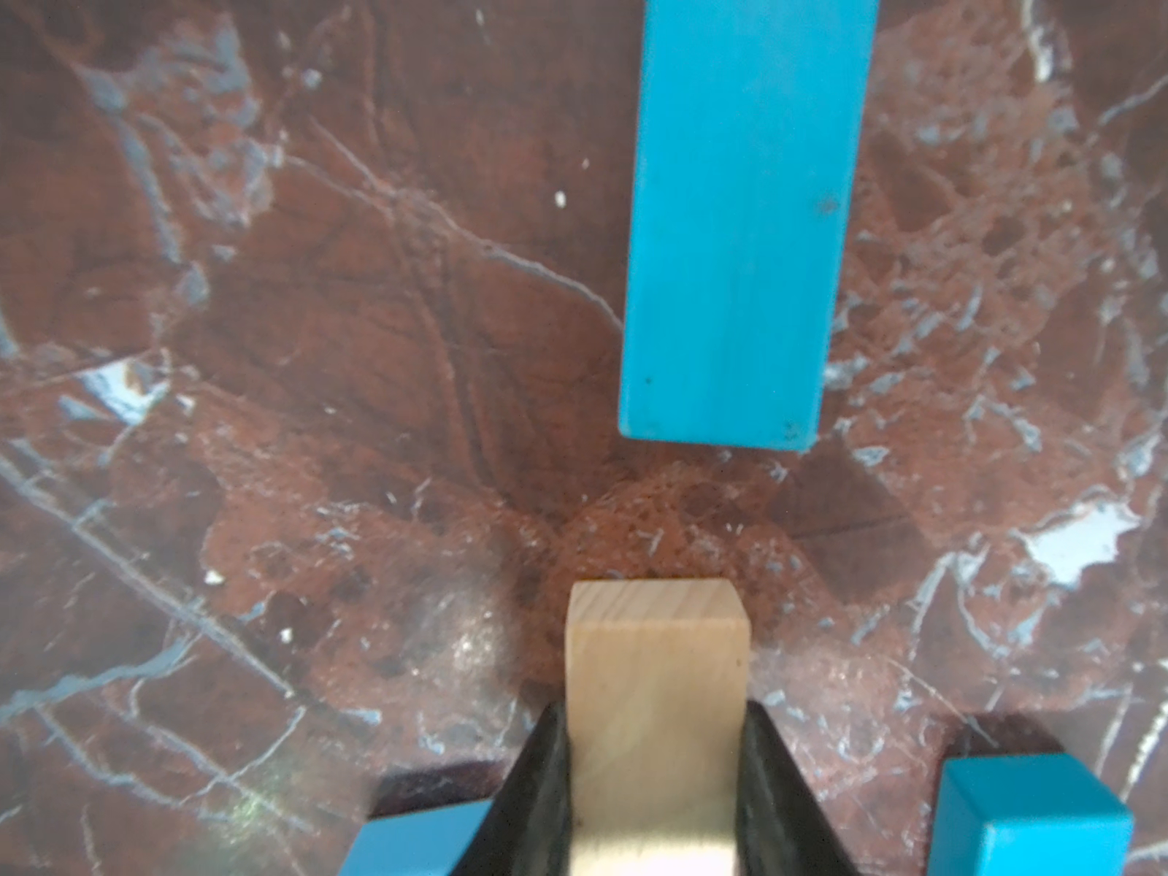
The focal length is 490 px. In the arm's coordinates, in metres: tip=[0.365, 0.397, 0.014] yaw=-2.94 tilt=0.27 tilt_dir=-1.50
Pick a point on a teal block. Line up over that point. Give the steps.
Teal block: at (740, 226)
Going straight down, the gripper lands at: (655, 718)
Error right in the image ≈ 0.011 m
Error up in the image ≈ 0.082 m
Image right, in the arm's axes = (cos(yaw), sin(yaw)) = (cos(-2.94), sin(-2.94)) = (-0.980, -0.200)
Image up, in the arm's axes = (-sin(yaw), cos(yaw)) = (0.200, -0.980)
Move = error right * image right + error up * image up = 0.011 * (-0.980, -0.200) + 0.082 * (0.200, -0.980) = (0.006, -0.083) m
Goal = tip + move = (0.365, 0.397) + (0.006, -0.083) = (0.371, 0.314) m
Length of the move = sqrt(0.006^2 + (-0.083)^2) = 0.083 m
Lined up to begin with (within 0.02 m)? 0.083 >= 0.02, so no
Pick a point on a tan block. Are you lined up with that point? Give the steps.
Tan block: at (658, 668)
Going straight down, the gripper lands at: (655, 718)
Error right in the image ≈ 0.000 m
Error up in the image ≈ 0.018 m
Image right, in the arm's axes = (cos(yaw), sin(yaw)) = (cos(-2.94), sin(-2.94)) = (-0.980, -0.200)
Image up, in the arm's axes = (-sin(yaw), cos(yaw)) = (0.200, -0.980)
Move = error right * image right + error up * image up = 0.000 * (-0.980, -0.200) + 0.018 * (0.200, -0.980) = (0.004, -0.018) m
Goal = tip + move = (0.365, 0.397) + (0.004, -0.018) = (0.369, 0.379) m
Length of the move = sqrt(0.004^2 + (-0.018)^2) = 0.018 m
Lined up (within 0.02 m)? 0.018 < 0.02, so yes
